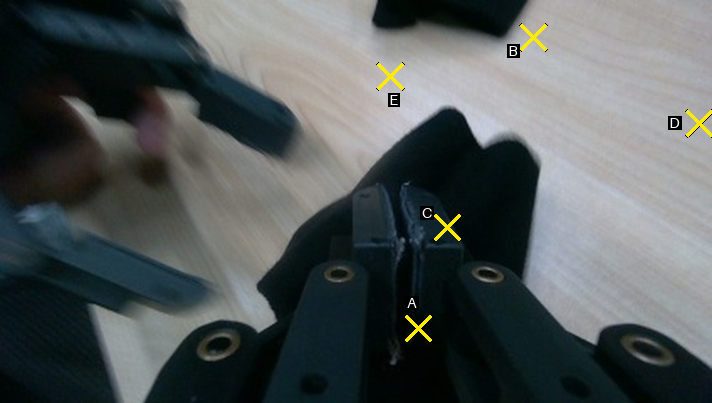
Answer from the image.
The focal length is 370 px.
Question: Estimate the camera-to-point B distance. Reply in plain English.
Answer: It's about 18.2 cm away.

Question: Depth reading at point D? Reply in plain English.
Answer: It's 14.0 cm away.

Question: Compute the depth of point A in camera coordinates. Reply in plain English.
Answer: It's roughly 8.2 cm from the lens.

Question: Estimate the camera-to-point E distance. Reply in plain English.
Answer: Close to 18.6 cm.

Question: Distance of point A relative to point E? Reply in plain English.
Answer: Best guess: 14.0 cm.

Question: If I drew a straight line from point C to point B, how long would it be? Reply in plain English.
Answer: I'd say 14.9 cm.

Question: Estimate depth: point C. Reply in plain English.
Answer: Depth: 8.2 cm.

